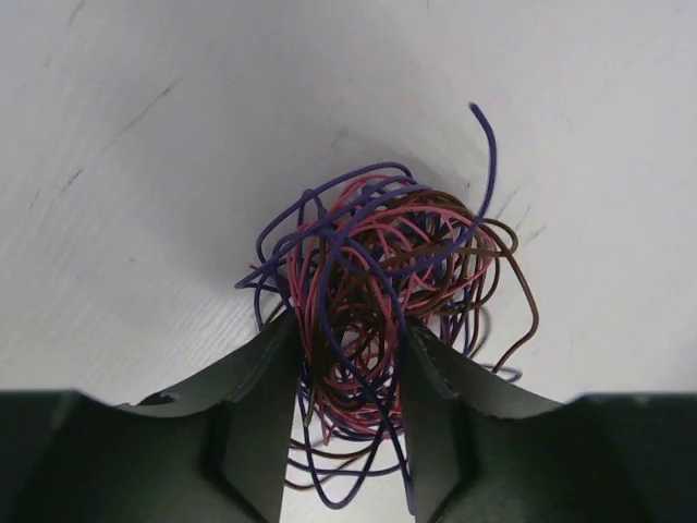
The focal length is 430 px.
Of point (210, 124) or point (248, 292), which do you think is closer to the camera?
point (210, 124)

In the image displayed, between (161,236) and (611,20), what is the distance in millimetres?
178

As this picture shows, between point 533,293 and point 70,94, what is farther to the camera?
point 533,293

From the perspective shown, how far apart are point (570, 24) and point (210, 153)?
133mm

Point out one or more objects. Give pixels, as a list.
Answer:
- cables [382,262]

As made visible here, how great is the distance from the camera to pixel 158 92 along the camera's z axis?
13.0cm

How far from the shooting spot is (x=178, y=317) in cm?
16.1

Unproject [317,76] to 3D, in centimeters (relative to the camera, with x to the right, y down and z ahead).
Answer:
(-0.5, -6.4, 13.6)

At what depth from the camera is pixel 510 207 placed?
0.17m

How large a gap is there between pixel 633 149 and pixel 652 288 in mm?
73

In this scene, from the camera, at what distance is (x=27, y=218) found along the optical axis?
0.452 ft

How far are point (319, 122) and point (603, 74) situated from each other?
109mm

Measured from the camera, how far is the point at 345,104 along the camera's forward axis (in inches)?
5.56

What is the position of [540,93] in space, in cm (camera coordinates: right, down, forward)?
(7.6, -6.6, 15.1)

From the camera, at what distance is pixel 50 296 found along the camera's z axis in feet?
0.49

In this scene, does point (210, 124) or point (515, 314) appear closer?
point (210, 124)

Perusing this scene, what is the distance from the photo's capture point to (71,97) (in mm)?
127

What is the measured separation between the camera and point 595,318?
0.656 feet
